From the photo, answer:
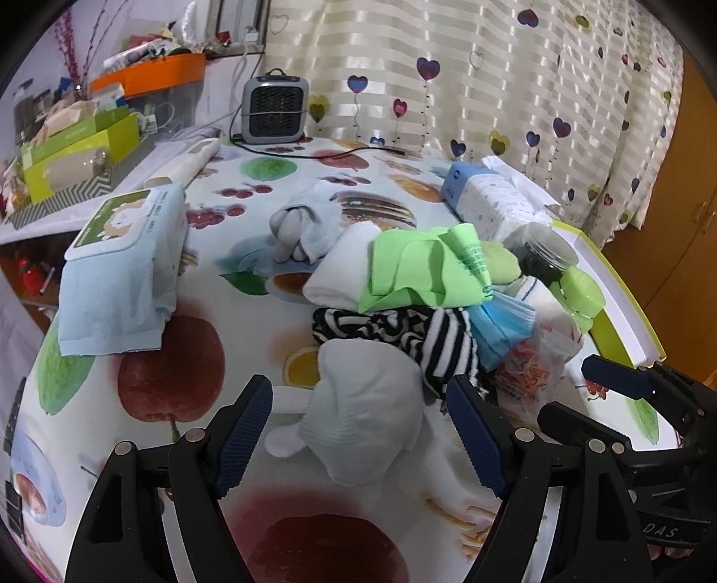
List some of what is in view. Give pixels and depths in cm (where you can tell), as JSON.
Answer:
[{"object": "wipes pack", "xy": [120, 250]}, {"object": "white sock", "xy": [368, 412], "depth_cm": 11.1}, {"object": "bench", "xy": [134, 422], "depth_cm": 11.4}, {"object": "striped cloth", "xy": [403, 329], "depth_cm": 15.9}, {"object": "green cloth", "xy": [421, 273], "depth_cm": 17.0}, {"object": "blue mask", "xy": [501, 324], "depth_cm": 17.2}]

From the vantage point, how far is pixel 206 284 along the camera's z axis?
193 mm

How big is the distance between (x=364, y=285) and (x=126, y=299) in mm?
149

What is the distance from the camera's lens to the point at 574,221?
2.582ft

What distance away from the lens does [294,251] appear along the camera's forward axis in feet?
0.694

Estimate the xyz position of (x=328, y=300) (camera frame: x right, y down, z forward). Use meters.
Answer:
(-0.019, -0.003, 0.173)

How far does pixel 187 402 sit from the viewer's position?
5.23 inches

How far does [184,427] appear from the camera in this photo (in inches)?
4.84

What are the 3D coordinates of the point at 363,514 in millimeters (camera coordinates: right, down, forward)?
(3, 107, 112)

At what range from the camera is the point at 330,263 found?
190mm

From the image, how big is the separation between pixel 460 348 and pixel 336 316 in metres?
0.075

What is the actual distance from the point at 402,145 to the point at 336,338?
0.635 m

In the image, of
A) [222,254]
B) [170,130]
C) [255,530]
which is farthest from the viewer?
[170,130]

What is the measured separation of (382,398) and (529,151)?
80.6cm

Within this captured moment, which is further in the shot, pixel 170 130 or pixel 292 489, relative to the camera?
pixel 170 130

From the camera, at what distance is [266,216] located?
26.4 cm

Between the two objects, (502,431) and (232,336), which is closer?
(502,431)

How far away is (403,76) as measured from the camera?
0.486 meters
